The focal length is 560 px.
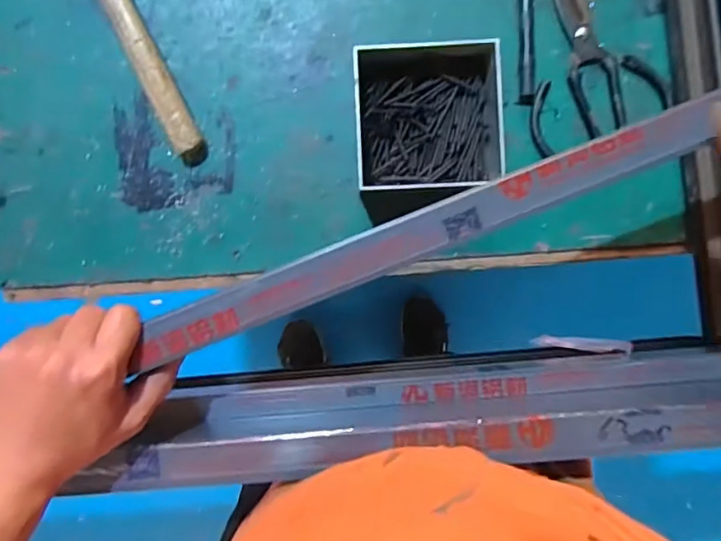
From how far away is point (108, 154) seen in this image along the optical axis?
0.513 meters

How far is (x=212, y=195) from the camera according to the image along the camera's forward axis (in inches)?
20.25

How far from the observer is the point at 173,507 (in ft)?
4.599

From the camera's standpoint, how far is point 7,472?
33.0cm

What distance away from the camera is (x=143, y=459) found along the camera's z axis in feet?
1.322

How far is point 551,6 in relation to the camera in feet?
1.643

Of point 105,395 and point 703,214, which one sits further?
point 703,214

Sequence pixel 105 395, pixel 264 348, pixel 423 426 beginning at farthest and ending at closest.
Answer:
pixel 264 348
pixel 423 426
pixel 105 395

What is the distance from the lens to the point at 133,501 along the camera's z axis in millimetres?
1329

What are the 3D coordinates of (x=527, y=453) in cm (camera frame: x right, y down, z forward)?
(11.6, 12.6, 40.8)

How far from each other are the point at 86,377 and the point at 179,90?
288 millimetres

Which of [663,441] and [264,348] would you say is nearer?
[663,441]

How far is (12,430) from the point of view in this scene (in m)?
0.339

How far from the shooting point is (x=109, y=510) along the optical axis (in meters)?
1.290

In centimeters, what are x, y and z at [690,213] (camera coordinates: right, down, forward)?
(29.5, -5.3, 51.4)

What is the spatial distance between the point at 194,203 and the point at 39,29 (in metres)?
0.231

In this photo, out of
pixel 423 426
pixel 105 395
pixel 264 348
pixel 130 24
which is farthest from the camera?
pixel 264 348

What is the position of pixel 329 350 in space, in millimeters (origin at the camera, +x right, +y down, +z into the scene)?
(-71, 170, 1236)

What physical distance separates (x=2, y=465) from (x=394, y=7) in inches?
18.54

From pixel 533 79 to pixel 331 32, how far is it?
0.192 meters

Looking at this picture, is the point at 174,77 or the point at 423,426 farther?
the point at 174,77

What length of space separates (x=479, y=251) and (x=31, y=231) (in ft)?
1.391

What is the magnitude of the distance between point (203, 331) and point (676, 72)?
0.468 m
